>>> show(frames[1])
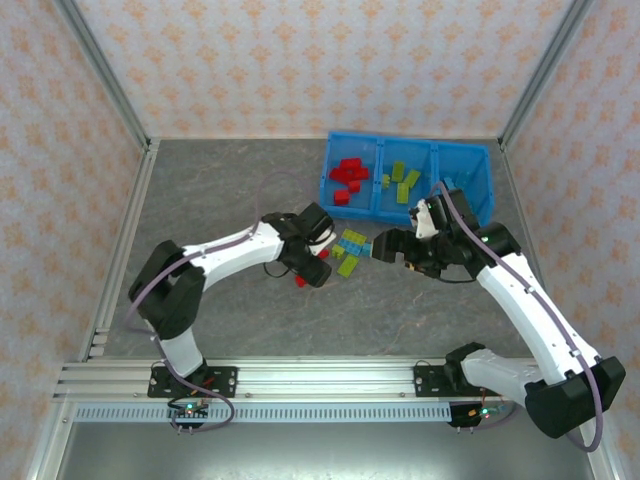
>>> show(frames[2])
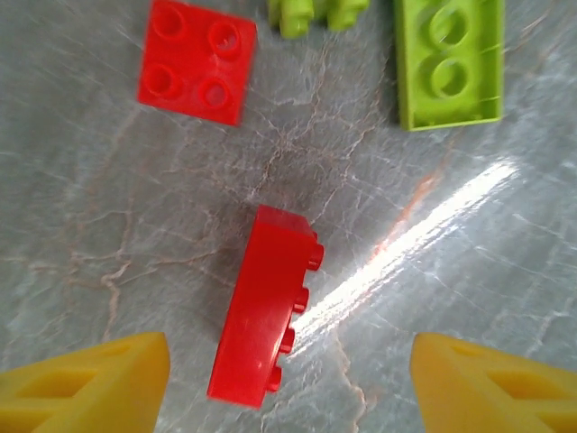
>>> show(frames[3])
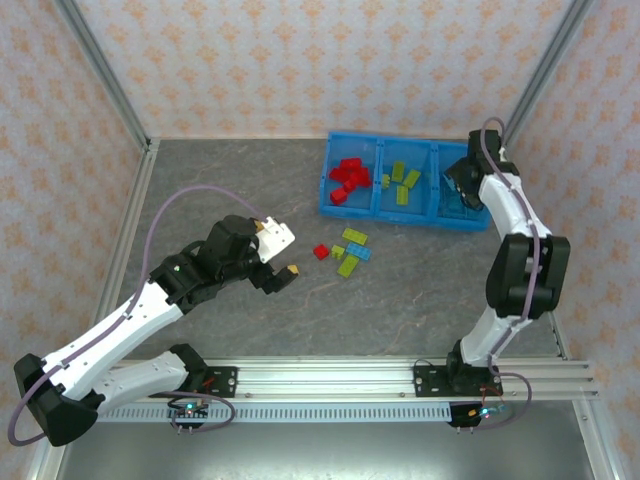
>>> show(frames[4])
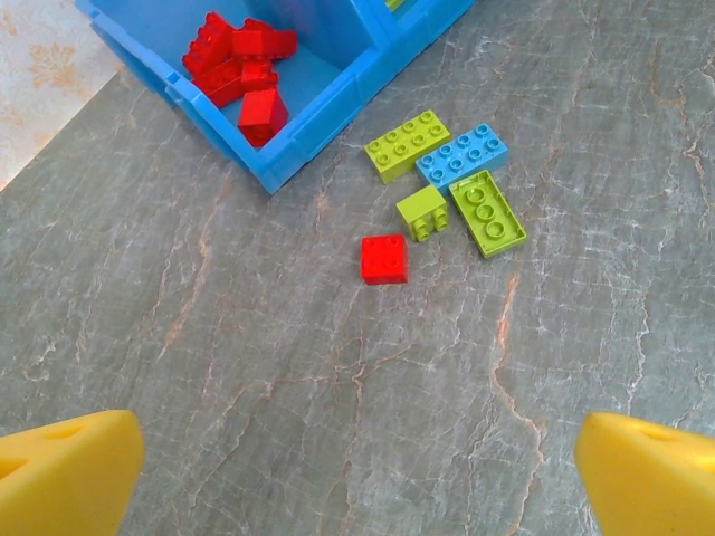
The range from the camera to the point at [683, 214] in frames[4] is 0.300 m.
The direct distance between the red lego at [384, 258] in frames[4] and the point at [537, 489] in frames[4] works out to 0.176 m.
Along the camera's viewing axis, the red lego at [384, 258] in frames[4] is 0.321 m out.
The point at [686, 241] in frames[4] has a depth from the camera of 0.293 m.
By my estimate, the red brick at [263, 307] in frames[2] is 0.113 m from the camera.
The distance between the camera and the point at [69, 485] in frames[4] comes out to 0.072 m.
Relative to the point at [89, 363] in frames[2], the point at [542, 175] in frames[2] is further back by 0.067 m.
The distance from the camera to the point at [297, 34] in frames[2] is 0.117 m.
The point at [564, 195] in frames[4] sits 0.326 m from the camera.
